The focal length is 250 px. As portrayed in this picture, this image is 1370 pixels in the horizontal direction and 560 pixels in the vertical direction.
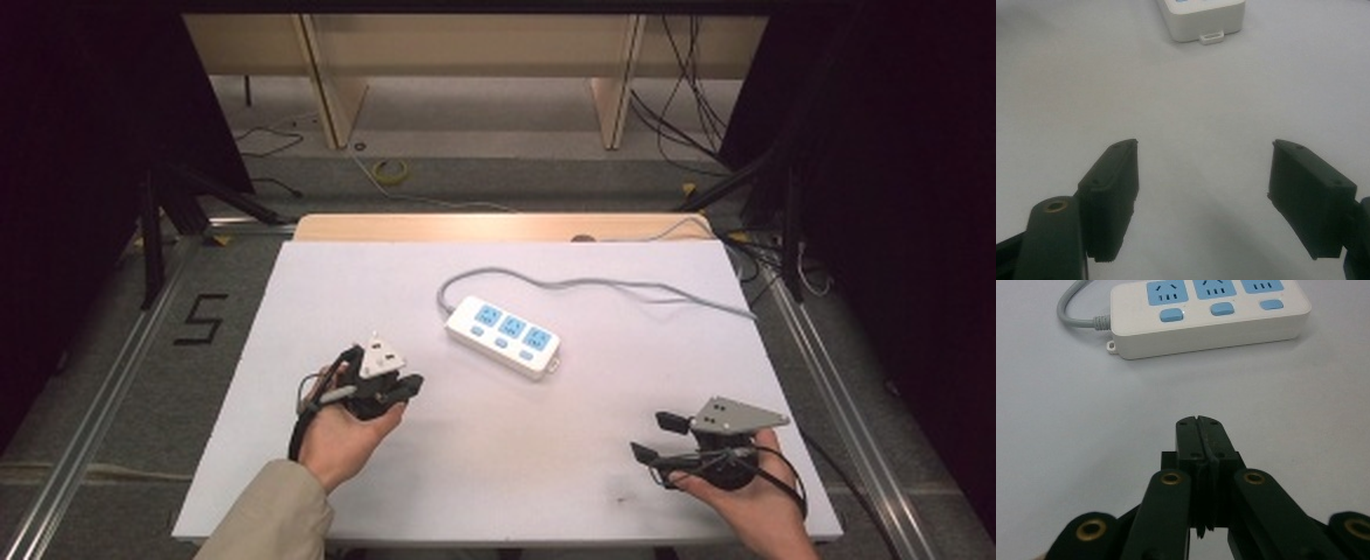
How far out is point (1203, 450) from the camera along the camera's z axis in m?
0.09

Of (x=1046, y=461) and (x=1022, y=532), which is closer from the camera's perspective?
(x=1022, y=532)

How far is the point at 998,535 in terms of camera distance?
15.3 cm

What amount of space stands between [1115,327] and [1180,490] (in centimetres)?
17.3

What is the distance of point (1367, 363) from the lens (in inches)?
8.61

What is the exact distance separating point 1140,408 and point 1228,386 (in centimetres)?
7.3

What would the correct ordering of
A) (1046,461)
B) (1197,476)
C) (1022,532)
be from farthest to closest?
(1046,461), (1022,532), (1197,476)

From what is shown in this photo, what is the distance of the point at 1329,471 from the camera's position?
172 millimetres

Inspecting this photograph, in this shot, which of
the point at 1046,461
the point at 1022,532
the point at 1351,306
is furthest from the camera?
the point at 1351,306

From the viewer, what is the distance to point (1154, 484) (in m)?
0.07

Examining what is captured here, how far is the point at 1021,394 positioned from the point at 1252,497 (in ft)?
0.70

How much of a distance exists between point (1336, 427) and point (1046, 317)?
284 millimetres

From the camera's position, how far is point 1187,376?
21.5 centimetres

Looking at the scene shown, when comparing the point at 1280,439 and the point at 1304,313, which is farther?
the point at 1304,313

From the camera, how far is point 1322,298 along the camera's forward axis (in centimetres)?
26.3

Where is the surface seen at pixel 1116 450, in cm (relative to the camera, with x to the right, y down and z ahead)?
(-4.8, 2.2, 18.1)

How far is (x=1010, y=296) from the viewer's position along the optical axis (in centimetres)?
27.5

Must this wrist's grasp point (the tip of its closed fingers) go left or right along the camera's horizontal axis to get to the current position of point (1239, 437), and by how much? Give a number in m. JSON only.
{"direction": "right", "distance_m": 0.035}

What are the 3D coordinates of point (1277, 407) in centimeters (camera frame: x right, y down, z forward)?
(7.3, -0.9, 19.8)

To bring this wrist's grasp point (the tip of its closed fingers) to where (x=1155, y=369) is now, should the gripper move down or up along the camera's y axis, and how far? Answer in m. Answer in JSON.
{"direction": "up", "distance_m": 0.051}

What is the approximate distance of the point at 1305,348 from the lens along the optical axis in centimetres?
22.8

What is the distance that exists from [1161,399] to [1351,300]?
8.81 inches

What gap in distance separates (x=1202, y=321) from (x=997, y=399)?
18.1 cm

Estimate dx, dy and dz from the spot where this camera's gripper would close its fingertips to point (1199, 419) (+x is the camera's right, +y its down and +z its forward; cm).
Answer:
(0.2, -0.8, 1.0)

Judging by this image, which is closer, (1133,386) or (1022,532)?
(1022,532)

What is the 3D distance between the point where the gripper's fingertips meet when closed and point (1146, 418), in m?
0.09

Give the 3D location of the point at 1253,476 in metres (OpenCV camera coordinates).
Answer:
(0.021, 0.017, 0.075)
